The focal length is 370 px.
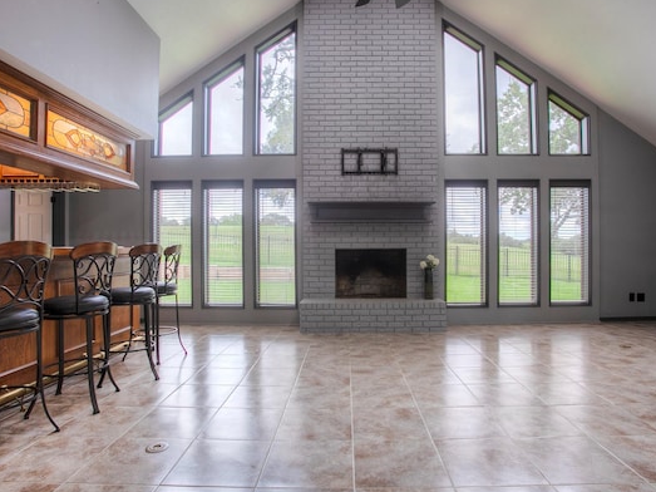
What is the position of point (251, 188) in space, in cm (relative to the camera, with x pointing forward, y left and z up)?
(546, 111, 84)

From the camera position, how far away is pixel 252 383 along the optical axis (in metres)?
3.03

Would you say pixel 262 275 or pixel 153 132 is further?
pixel 262 275

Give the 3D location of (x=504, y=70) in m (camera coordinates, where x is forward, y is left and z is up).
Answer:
(5.45, -2.66, 2.63)

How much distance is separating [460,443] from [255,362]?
2116mm

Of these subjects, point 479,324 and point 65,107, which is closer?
point 65,107

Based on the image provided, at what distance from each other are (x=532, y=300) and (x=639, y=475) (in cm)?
396

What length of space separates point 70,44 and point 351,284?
4021 mm

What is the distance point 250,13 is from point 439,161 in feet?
10.8

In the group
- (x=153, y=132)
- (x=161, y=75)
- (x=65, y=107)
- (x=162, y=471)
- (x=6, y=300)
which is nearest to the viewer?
(x=162, y=471)

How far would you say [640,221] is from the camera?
17.6ft

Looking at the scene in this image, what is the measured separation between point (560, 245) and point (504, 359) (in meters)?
2.75

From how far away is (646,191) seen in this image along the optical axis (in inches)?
212

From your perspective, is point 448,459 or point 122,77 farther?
point 122,77

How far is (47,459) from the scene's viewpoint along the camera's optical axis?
6.54ft

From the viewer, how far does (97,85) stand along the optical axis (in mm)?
3366

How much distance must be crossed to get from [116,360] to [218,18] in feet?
13.8

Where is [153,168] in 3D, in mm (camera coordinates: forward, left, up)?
(5513, 2552, 1133)

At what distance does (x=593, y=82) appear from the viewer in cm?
493

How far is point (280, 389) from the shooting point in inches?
114

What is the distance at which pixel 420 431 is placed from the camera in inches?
86.7

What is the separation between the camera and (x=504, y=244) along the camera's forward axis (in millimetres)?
5427

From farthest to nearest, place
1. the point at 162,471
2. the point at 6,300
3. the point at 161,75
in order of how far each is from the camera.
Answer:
the point at 161,75 > the point at 6,300 > the point at 162,471
